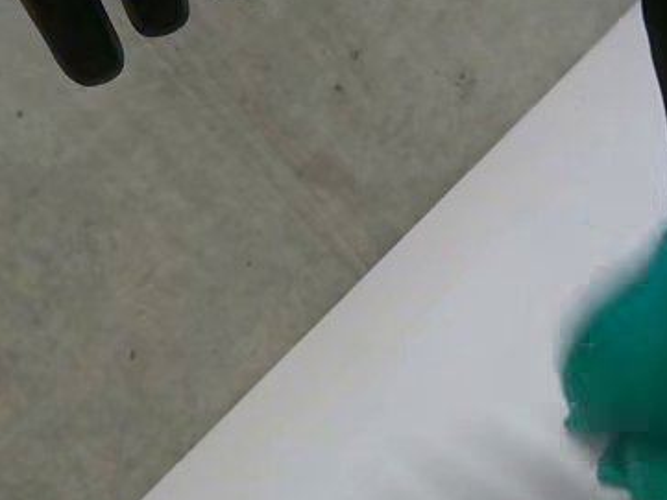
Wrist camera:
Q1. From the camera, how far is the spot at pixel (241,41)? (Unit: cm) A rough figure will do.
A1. 67 cm.

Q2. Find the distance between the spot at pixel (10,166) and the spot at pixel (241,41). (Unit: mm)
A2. 230 mm.

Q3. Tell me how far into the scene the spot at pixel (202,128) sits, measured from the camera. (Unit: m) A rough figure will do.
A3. 0.66 m.

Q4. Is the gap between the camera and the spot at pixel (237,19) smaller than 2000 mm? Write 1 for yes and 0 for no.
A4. 1

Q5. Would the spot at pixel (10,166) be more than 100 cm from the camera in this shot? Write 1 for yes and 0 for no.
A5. 0

